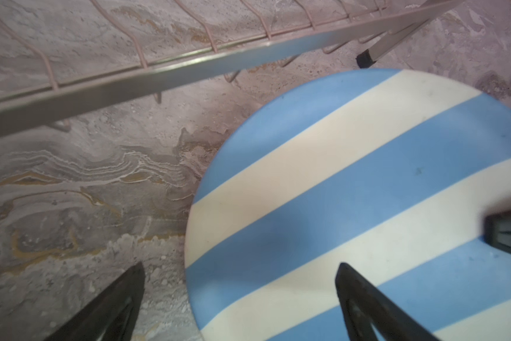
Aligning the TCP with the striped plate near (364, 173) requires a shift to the right.
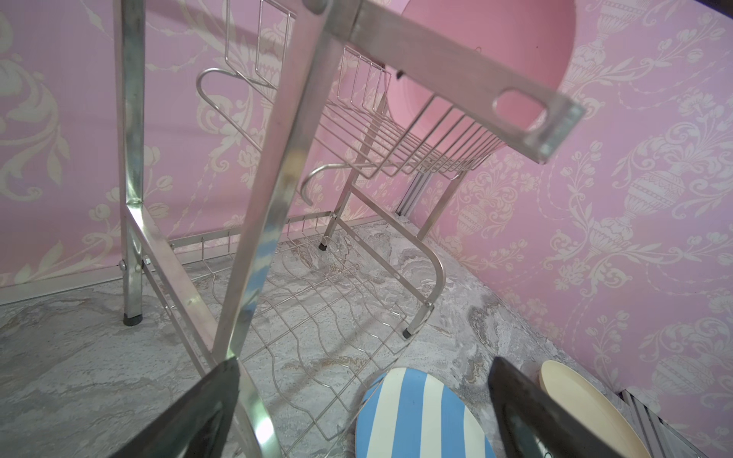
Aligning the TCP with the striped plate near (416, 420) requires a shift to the right.
